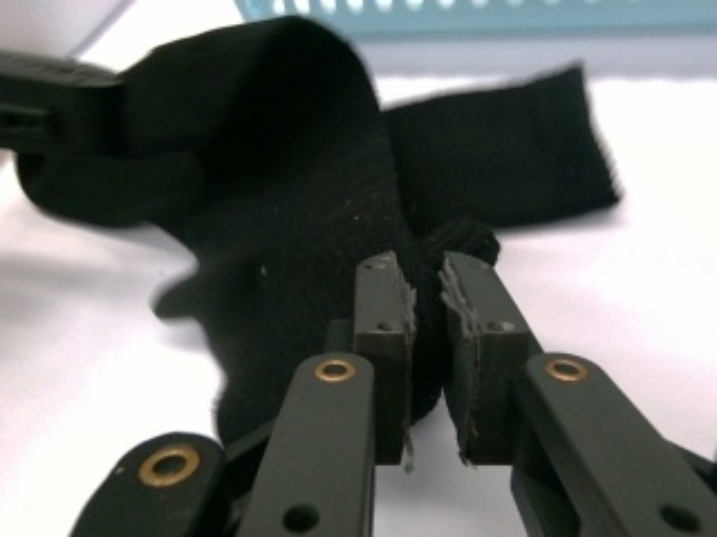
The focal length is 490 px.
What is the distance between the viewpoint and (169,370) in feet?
0.533

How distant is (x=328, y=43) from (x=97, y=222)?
0.453 feet

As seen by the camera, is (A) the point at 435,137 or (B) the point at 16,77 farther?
(A) the point at 435,137

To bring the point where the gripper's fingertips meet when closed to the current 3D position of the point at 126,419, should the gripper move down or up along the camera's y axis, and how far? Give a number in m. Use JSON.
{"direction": "down", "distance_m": 0.041}

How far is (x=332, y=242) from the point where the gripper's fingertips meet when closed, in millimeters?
25

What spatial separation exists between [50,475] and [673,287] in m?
0.191

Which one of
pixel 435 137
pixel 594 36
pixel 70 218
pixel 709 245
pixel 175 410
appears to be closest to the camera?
pixel 709 245

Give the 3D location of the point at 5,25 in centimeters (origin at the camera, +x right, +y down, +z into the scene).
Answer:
(-21.7, -15.0, 30.9)

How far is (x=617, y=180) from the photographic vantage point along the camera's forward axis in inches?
5.98

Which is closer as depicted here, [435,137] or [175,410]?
[175,410]

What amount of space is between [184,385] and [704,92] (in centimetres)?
20.3

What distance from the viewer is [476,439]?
7.4cm

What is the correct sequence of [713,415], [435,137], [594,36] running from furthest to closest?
1. [594,36]
2. [435,137]
3. [713,415]

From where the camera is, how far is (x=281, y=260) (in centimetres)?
12.8

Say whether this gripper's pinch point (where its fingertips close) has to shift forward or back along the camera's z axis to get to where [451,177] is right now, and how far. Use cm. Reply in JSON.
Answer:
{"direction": "forward", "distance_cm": 4.9}

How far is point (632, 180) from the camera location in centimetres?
15.2

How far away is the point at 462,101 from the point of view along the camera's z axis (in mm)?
183

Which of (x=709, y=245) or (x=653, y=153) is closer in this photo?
(x=709, y=245)

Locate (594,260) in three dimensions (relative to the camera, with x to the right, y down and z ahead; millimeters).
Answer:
(70, -2, 140)

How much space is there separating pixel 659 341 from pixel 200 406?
0.431 feet

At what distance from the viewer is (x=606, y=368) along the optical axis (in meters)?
0.122

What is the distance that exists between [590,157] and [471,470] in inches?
4.10

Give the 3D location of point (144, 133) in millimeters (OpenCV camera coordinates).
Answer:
(-68, -43, 158)

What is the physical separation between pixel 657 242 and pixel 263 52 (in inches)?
5.01

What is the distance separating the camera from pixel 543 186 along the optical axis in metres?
0.146

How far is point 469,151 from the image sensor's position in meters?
0.164

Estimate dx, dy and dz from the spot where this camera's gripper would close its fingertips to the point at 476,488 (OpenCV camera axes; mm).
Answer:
(14, 46, 3)
